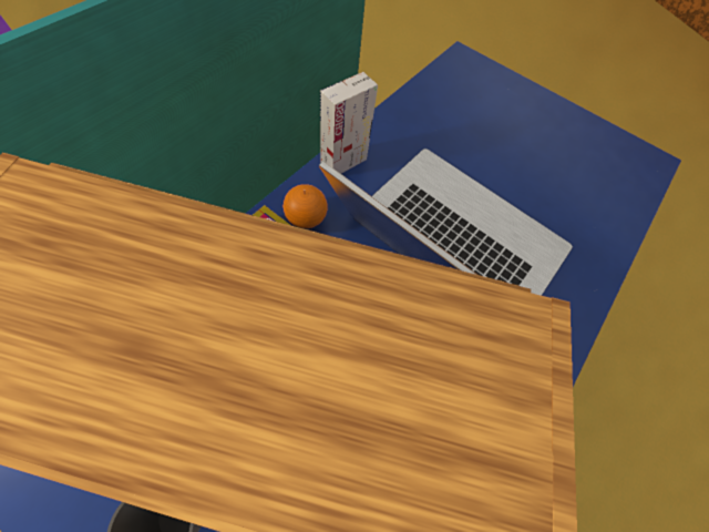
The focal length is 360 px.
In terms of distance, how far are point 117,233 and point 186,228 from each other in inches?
1.70

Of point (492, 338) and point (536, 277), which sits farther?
point (536, 277)

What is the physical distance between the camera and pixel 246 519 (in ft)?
0.561

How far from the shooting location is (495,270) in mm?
611

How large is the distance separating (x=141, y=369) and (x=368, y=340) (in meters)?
0.129

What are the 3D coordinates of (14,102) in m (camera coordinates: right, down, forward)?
(-0.515, -0.248, 0.538)

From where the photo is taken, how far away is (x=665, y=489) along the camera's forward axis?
1.224m

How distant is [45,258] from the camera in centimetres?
22.2

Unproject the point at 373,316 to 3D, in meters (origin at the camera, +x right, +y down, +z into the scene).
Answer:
(0.012, 0.032, 0.222)

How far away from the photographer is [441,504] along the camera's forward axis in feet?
0.591

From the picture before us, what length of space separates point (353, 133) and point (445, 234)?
0.242 m

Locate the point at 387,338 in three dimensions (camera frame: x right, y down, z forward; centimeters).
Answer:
(2.0, 4.4, 21.7)

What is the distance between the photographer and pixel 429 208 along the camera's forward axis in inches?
25.96

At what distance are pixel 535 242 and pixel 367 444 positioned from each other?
57.6 centimetres

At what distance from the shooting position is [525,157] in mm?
757

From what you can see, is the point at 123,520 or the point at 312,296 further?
the point at 123,520

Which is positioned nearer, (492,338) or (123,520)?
(492,338)

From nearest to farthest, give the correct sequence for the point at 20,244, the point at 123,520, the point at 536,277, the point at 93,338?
the point at 93,338, the point at 20,244, the point at 123,520, the point at 536,277

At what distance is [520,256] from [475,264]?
86 mm

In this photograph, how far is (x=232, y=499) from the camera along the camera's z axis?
174 millimetres

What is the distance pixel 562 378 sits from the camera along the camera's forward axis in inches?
8.42

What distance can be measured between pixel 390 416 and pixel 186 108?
2.693 ft

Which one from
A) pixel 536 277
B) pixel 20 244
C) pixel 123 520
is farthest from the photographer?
pixel 536 277
